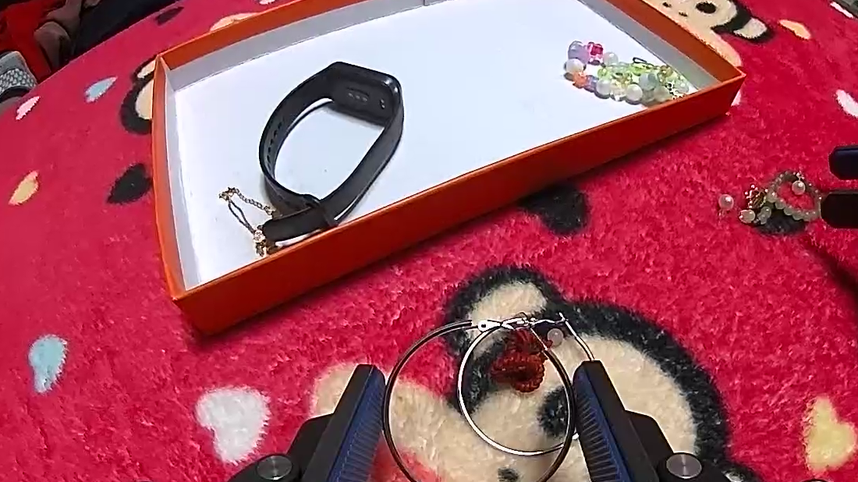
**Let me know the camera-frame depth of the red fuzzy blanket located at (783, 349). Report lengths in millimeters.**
It's about 164 millimeters away.

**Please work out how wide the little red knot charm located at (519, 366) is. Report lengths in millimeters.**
Around 16 millimeters, I'd say.

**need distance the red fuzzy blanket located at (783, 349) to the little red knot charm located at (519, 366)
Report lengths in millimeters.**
Just about 111 millimeters.

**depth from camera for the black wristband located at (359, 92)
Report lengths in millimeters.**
The camera is 222 millimeters from the black wristband located at (359, 92).

